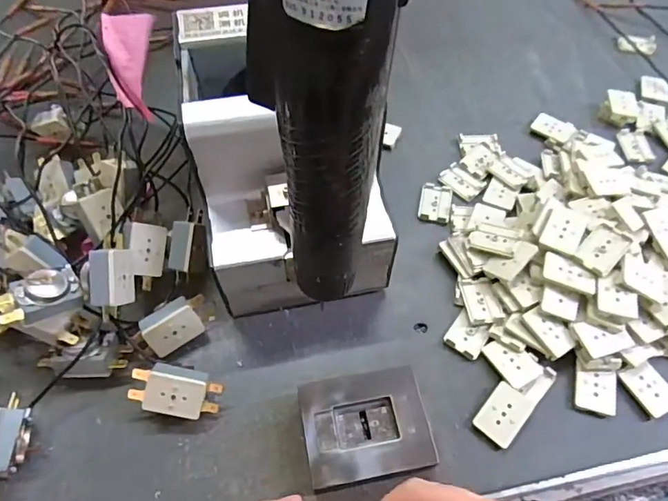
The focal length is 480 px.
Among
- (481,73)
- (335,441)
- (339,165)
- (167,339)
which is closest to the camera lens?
(339,165)

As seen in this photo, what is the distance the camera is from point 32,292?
310 millimetres

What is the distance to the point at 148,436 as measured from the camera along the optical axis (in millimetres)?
324

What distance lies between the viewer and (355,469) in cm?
29.5

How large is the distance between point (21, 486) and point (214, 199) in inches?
8.82

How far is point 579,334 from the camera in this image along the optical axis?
0.34 m

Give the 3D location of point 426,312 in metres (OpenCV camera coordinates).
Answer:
(0.074, 0.049, 0.380)

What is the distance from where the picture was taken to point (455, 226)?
0.42m

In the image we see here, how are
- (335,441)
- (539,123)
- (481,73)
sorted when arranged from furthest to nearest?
(481,73) > (539,123) > (335,441)

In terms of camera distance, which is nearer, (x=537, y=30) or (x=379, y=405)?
(x=379, y=405)

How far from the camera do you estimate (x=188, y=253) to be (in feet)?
1.19

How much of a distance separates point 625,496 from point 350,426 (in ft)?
0.72

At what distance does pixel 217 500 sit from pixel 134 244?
18.4 cm

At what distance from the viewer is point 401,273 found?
1.306ft

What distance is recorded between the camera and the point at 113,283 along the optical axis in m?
0.32

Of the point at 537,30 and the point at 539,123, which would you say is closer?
the point at 539,123

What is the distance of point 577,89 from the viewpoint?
506mm

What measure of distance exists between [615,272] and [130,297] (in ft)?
1.16

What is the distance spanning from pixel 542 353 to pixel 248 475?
225 mm

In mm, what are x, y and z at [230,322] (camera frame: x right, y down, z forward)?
(-82, 57, 374)

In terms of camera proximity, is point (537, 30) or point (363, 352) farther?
point (537, 30)

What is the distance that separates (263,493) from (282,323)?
0.389ft

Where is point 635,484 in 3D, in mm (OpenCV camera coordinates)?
(221, 171, 349)
